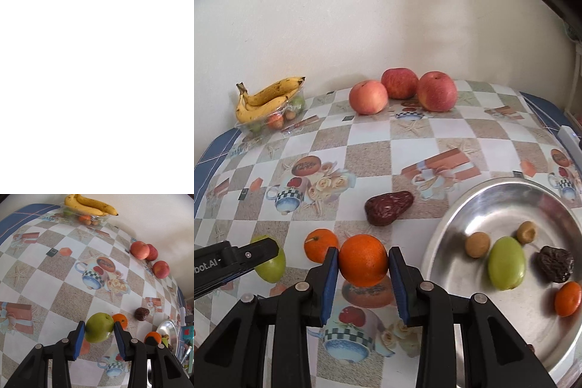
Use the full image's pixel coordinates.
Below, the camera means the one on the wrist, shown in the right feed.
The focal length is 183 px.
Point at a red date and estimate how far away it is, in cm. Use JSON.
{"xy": [388, 208], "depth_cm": 17.9}
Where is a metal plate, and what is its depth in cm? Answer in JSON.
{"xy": [476, 206], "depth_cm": 16.2}
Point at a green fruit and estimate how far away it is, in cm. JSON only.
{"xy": [506, 262], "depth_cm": 11.7}
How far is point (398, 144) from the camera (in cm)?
24.9
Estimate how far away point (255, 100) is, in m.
0.355
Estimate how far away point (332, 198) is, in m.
0.234
